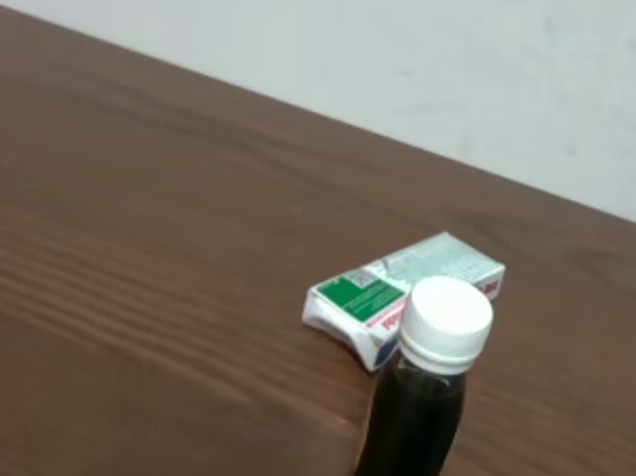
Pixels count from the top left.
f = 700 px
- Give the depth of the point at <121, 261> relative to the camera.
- Approx. 0.408 meters
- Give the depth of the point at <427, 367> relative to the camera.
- Approx. 0.230 meters
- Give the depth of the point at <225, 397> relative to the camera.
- Approx. 0.333 meters
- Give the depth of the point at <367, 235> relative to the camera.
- Approx. 0.480 meters
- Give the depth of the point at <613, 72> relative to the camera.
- Approx. 0.532 meters
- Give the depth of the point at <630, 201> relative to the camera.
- Approx. 0.572 meters
